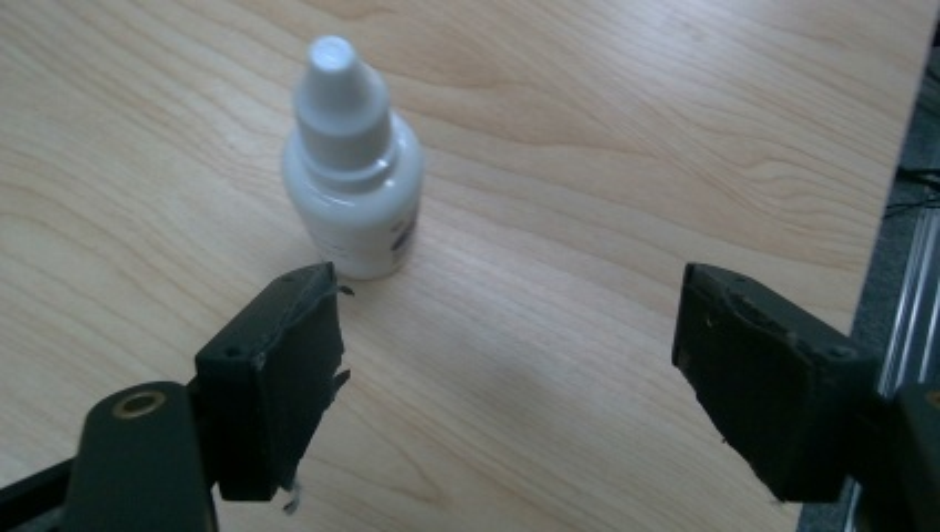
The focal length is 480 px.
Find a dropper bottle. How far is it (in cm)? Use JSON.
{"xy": [353, 167], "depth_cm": 8.8}
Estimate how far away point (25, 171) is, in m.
0.14
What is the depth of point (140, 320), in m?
0.13
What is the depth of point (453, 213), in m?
0.15
